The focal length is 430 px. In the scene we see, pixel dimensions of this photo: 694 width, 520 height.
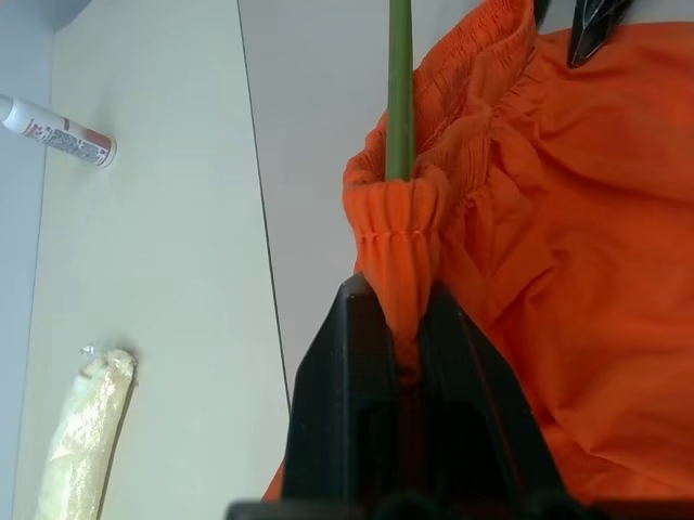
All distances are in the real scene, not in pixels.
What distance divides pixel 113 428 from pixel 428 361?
0.396 metres

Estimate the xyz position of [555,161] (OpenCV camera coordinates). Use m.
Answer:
(0.097, -0.046, 0.195)

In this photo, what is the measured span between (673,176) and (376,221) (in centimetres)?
18.0

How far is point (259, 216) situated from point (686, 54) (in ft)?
0.922

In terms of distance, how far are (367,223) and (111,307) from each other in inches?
17.37

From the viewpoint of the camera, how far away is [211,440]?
1.058 ft

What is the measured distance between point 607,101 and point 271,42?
0.297m

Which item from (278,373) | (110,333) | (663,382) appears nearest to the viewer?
(663,382)

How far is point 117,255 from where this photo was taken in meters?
0.450

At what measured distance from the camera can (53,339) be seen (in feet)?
1.588

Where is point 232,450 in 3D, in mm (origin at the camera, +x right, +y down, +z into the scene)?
(-81, 137, 309)

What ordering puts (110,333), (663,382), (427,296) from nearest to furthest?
(427,296) < (663,382) < (110,333)

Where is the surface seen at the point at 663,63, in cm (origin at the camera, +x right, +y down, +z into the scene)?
(15.8, -9.9, 20.9)

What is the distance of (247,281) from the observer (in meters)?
0.339

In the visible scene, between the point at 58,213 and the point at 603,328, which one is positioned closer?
the point at 603,328

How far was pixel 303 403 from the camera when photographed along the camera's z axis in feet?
0.203

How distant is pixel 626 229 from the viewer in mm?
190

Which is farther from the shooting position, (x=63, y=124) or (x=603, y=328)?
(x=63, y=124)

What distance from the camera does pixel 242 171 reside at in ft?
1.215

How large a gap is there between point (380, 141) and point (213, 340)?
11.24 inches

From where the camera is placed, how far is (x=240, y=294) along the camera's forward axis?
340 millimetres

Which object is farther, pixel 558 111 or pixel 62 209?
pixel 62 209

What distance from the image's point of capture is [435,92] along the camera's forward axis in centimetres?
13.4
